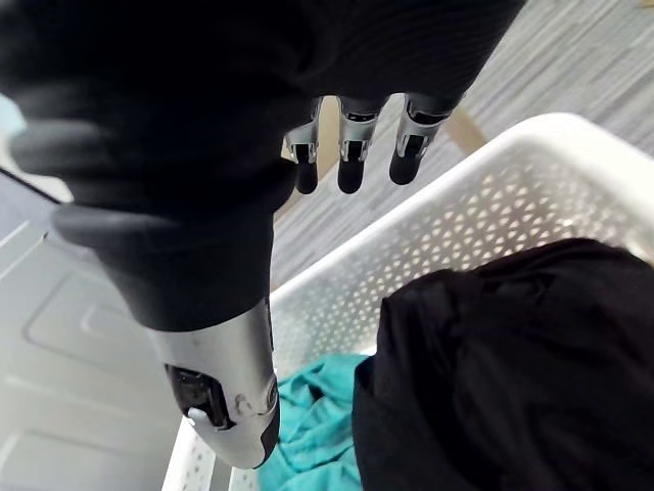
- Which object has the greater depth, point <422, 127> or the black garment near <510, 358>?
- The black garment near <510, 358>, I'd say.
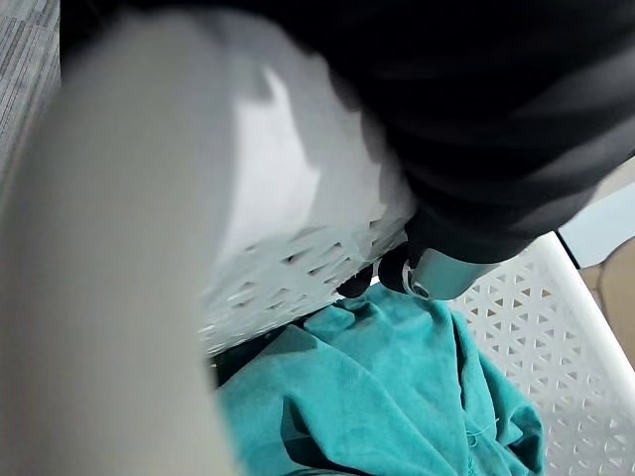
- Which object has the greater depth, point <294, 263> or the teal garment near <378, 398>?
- The teal garment near <378, 398>, I'd say.
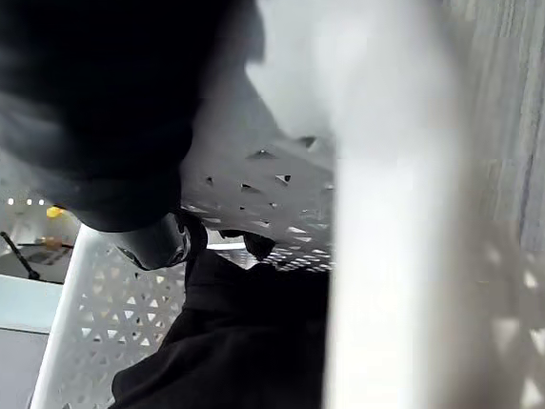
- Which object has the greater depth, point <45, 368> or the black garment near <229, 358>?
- Point <45, 368>, I'd say.
